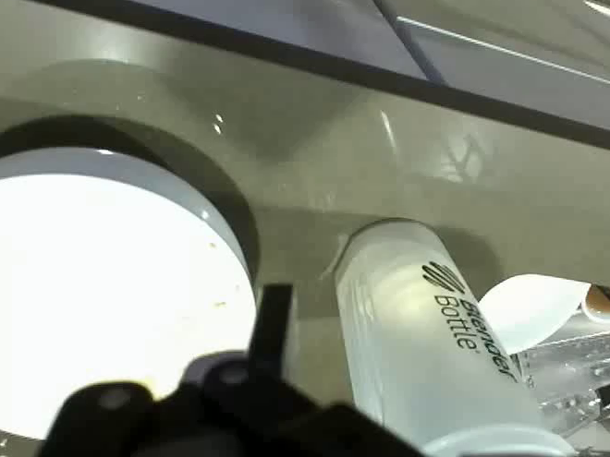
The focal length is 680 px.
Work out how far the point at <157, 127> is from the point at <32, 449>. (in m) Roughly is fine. Measured point to point, the point at <157, 127> and the point at <32, 449> are 0.26 metres apart.
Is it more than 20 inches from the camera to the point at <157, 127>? No
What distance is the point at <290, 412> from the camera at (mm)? The point at <290, 412> has a depth from the camera of 105 millimetres.
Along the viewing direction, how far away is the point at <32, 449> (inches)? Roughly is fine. Measured from the camera, the point at <32, 449> is 19 inches away.
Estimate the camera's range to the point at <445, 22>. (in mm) Along the camera's viewing axis, the point at <445, 22> is 621 millimetres out.
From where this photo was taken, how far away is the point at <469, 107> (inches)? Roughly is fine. The camera sees the point at <469, 107> at a depth of 15 inches.
